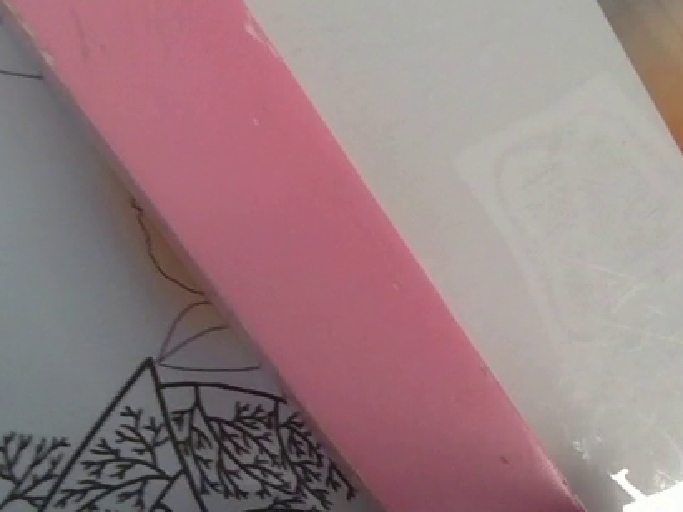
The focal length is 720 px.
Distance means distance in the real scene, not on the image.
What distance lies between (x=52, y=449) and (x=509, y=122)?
0.08 metres

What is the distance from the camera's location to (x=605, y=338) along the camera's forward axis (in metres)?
0.11

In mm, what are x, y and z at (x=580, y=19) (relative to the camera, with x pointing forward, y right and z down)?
(112, 38, -38)

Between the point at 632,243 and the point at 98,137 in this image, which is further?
the point at 632,243

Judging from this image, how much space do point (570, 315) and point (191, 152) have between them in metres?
0.06

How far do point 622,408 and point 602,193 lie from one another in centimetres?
3.5

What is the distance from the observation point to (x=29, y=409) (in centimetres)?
9.3

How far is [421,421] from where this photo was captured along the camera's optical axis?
0.09 metres

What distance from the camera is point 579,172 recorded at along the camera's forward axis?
11.0cm

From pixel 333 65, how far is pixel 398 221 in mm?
23

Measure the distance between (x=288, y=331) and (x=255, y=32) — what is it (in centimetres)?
3.5

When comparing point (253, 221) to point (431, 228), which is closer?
point (253, 221)

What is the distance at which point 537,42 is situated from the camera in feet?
0.36

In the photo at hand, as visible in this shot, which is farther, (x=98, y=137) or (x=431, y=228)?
(x=431, y=228)

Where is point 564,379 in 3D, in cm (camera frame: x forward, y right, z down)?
(10.8, 3.5, 1.9)

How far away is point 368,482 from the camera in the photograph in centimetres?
8.5

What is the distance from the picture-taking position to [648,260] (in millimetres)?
111

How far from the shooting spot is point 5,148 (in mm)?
95

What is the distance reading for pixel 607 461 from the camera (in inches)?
4.24

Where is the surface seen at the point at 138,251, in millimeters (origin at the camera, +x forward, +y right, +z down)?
(97, -25, 0)

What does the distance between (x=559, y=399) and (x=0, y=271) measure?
0.08 m
